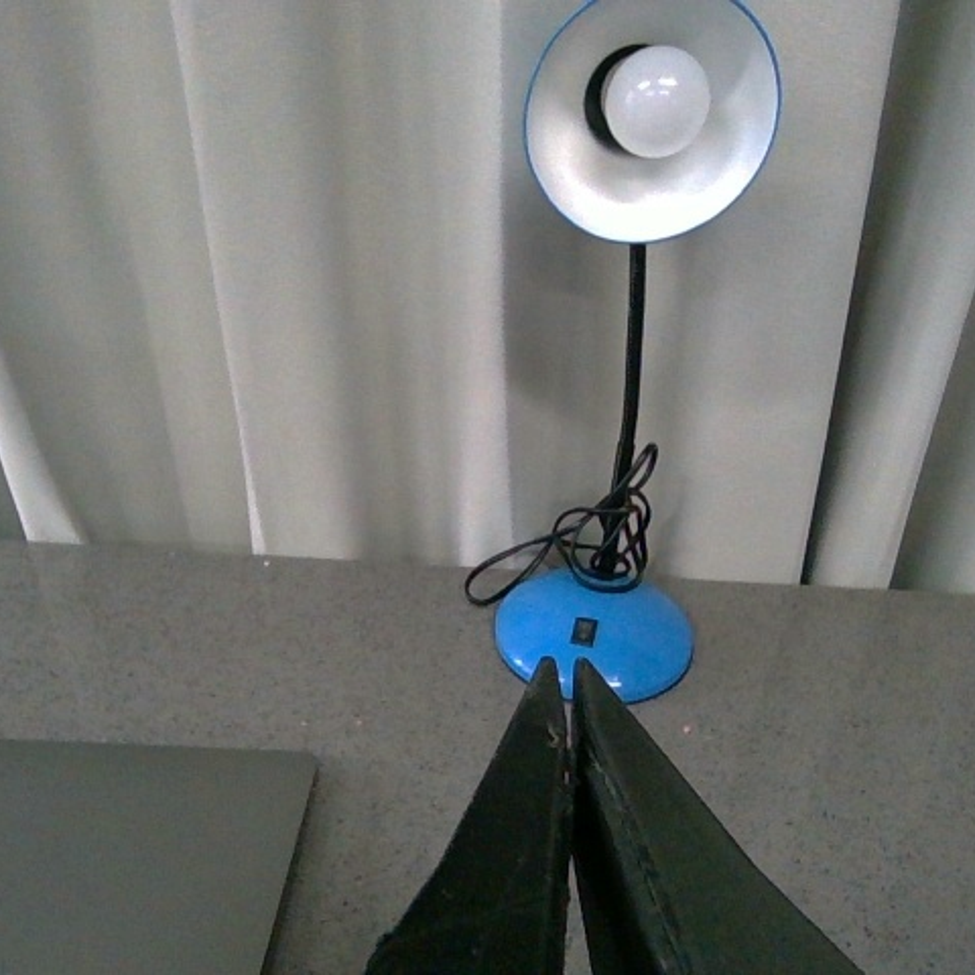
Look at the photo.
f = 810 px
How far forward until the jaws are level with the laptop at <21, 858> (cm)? 18
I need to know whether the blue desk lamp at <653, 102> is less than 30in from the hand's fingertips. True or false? true
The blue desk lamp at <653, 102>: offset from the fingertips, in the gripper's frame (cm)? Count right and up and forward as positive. 7, 4, 34
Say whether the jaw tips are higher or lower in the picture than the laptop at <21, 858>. higher
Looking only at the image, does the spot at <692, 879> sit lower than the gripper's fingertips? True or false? true
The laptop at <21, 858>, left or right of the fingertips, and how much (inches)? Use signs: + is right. -9
